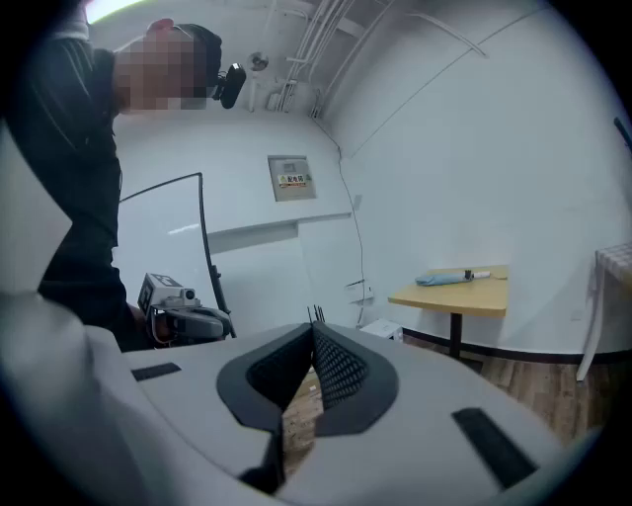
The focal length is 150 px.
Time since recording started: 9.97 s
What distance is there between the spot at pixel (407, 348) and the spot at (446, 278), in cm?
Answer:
I get 95.0 cm.
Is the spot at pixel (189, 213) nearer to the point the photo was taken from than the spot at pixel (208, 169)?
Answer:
yes
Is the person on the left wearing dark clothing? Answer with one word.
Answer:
Yes
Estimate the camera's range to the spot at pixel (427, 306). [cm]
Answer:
I'd estimate 58.5 cm.
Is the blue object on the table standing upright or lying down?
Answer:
Lying down
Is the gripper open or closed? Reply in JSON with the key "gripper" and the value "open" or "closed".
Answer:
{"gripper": "closed"}
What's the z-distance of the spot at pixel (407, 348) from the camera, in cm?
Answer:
Depth: 6.5 cm.
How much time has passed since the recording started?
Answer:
9.97 s
